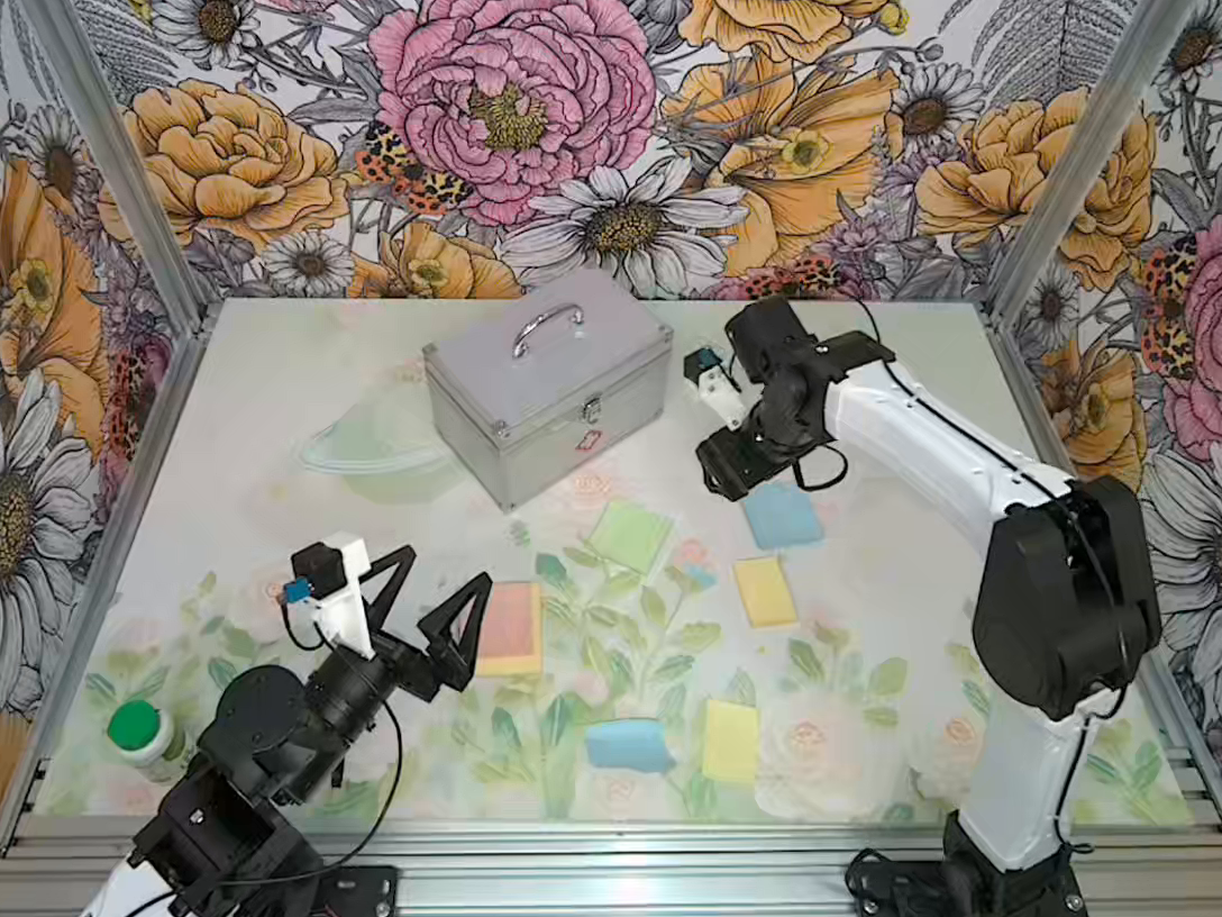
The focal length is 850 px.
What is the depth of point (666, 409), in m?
1.109
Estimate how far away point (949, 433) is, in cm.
58.4
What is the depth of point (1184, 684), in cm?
92.9
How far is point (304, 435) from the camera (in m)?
1.097
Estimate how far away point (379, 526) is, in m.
1.019
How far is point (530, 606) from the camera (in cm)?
93.7
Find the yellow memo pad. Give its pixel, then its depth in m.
(731, 748), 0.851 m
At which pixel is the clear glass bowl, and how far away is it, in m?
(394, 448), 1.080 m
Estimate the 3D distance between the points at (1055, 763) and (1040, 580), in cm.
16.6
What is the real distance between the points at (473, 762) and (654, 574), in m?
0.281
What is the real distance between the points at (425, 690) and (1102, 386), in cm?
90.9
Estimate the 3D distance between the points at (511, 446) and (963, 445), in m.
0.479
